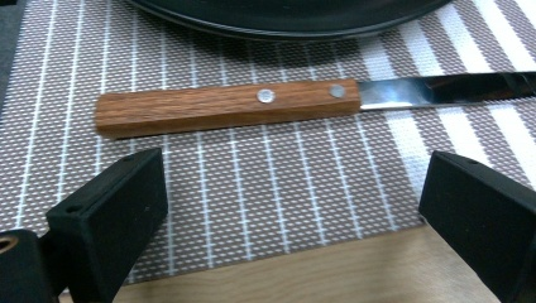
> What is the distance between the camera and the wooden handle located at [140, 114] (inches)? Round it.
Approx. 4in
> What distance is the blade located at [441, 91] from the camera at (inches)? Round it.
Approx. 5in
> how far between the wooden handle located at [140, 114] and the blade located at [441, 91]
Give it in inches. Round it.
Approx. 5in
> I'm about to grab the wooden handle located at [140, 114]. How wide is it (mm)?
Approx. 15mm
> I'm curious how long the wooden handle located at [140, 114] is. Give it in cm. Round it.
Approx. 10cm
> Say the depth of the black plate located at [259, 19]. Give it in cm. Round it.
Approx. 11cm
